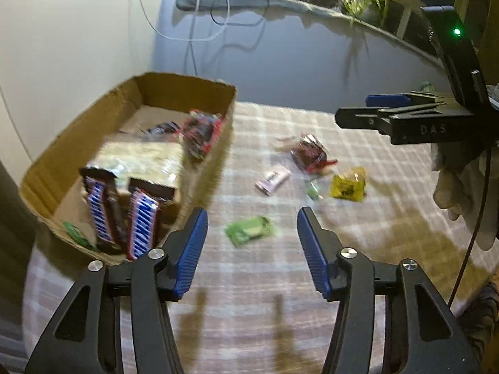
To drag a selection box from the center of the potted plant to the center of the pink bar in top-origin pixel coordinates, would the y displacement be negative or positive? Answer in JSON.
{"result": "positive"}

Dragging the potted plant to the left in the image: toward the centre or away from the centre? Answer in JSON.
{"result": "toward the centre"}

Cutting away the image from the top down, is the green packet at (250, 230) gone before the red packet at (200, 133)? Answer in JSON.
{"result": "no"}

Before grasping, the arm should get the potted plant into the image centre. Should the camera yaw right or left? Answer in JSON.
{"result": "right"}

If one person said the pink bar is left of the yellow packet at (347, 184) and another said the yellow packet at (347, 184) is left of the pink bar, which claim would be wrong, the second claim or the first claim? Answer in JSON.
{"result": "the second claim"}

